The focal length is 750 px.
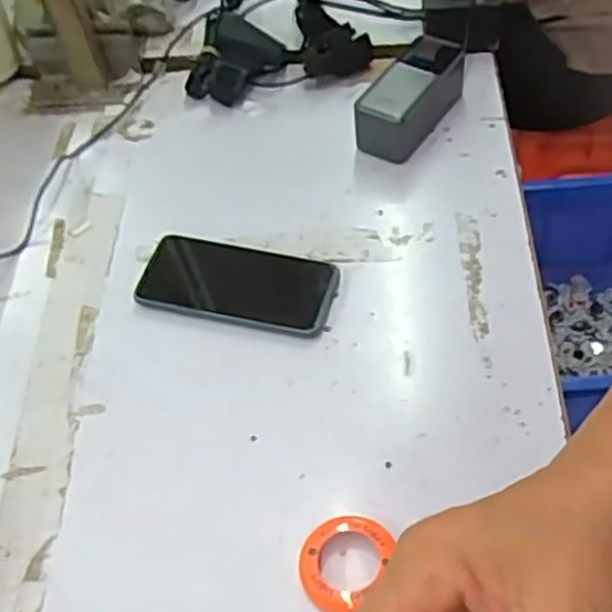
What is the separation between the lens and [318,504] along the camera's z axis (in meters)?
0.52

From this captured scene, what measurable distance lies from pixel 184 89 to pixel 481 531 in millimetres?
670

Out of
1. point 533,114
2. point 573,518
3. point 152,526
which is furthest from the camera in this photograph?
point 533,114

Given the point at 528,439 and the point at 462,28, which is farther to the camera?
the point at 462,28

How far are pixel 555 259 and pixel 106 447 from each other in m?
0.67

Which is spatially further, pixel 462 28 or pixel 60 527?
pixel 462 28

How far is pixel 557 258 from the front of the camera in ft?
3.25

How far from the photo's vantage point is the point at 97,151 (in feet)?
2.56

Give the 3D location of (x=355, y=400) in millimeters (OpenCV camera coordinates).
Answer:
(38, 73, 562)

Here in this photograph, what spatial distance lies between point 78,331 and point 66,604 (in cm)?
23.0

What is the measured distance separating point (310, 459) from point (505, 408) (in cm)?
15.2

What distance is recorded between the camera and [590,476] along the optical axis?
237 millimetres

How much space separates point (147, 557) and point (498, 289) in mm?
347

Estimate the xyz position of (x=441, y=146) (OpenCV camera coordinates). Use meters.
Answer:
(0.132, -0.151, 0.744)

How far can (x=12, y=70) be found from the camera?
0.85 metres

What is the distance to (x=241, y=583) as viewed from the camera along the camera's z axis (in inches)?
19.22

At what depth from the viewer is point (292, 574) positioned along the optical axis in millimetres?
484

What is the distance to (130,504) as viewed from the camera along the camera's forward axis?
1.755 ft

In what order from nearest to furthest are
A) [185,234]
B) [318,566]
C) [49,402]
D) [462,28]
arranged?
1. [318,566]
2. [49,402]
3. [185,234]
4. [462,28]

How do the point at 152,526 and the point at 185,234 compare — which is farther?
the point at 185,234

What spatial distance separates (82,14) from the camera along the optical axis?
78.2cm

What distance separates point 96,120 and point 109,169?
3.02 inches

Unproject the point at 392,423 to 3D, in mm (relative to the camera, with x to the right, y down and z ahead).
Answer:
(65, 88, 548)
